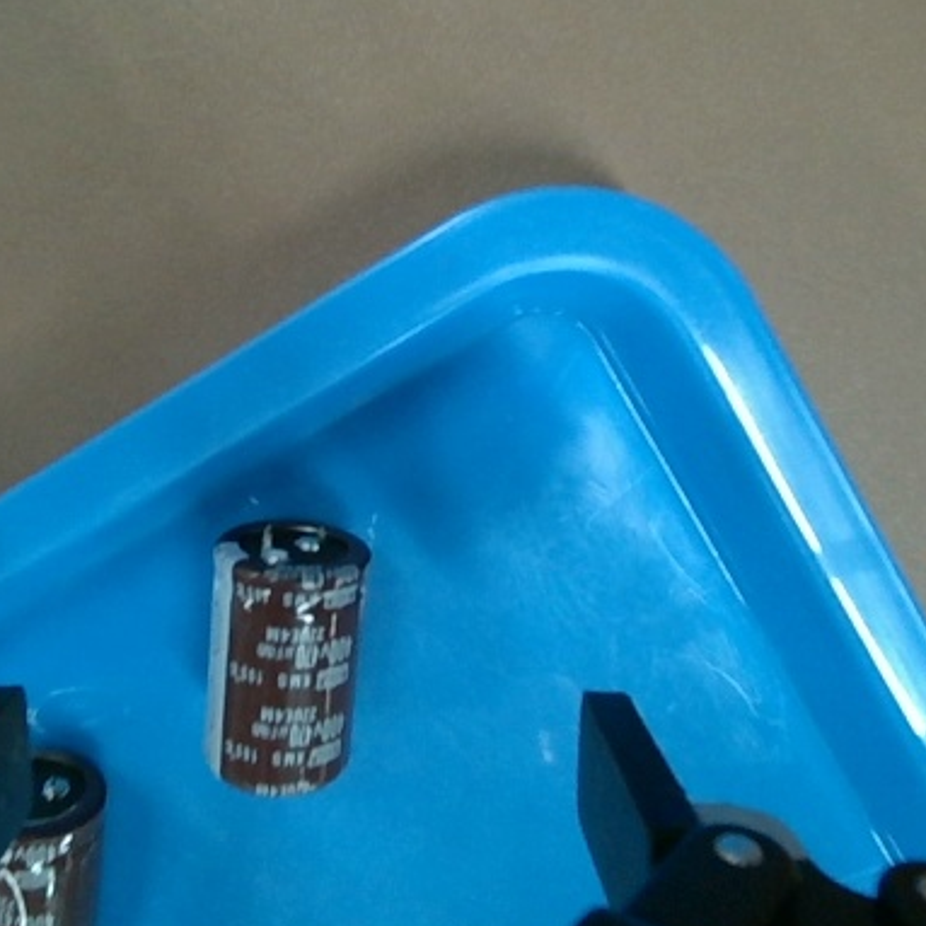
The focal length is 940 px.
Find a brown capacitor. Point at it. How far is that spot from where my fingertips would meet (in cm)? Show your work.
Where the fingertips would meet: at (304, 741), depth: about 16.4 cm
Brown capacitor: at (286, 649), depth: about 17.0 cm
Forward = object depth - fingertip depth = 17.0 - 16.4 = 0.6 cm
Right of the fingertips: about -0.4 cm
Down from the fingertips: about -1.5 cm
Total distance = sqrt(forward^2 + right^2 + down^2) = sqrt(0.6^2 + (-0.4)^2 + (-1.5)^2) = 1.7 cm
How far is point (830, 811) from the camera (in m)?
0.20
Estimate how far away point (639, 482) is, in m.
0.19
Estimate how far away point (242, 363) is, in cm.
15.9
